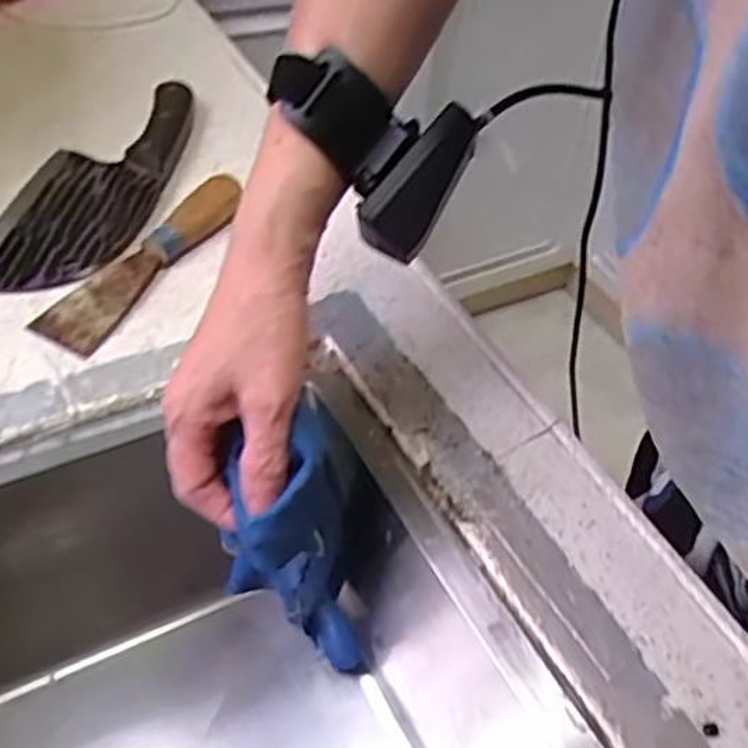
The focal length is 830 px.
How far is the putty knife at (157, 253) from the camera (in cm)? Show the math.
Edges: (48, 341), (241, 185)
Physical span parallel to the image plane ≈ 16.0 cm
Span in pixels = √((241 - 48)² + (341 - 185)²) = 248 px
Distance = focal length × physical span / span in pixels = 830 × 16.0 / 248 = 53.5 cm
